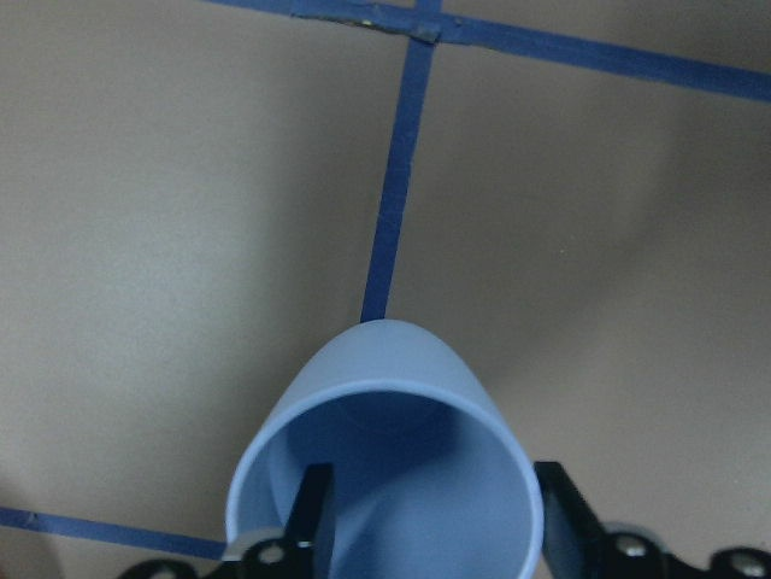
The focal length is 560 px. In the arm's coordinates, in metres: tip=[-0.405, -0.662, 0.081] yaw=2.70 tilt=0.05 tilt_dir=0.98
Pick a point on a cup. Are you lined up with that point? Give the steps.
Cup: at (437, 495)
Going straight down, the gripper lands at: (420, 398)
Offset right in the image ≈ 0.004 m
Offset up in the image ≈ -0.019 m
Image right, in the arm's axes = (cos(yaw), sin(yaw)) = (cos(2.70), sin(2.70)) = (-0.904, 0.427)
Image up, in the arm's axes = (-sin(yaw), cos(yaw)) = (-0.427, -0.904)
Move = offset right × image right + offset up × image up = 0.004 × (-0.904, 0.427) + (-0.019) × (-0.427, -0.904) = (0.004, 0.019) m
Target = tip + move = (-0.405, -0.662) + (0.004, 0.019) = (-0.401, -0.643) m
Length of the move = √(0.004² + 0.019²) = 0.019 m
Lined up (within 0.02 m)? 0.019 < 0.02, so yes
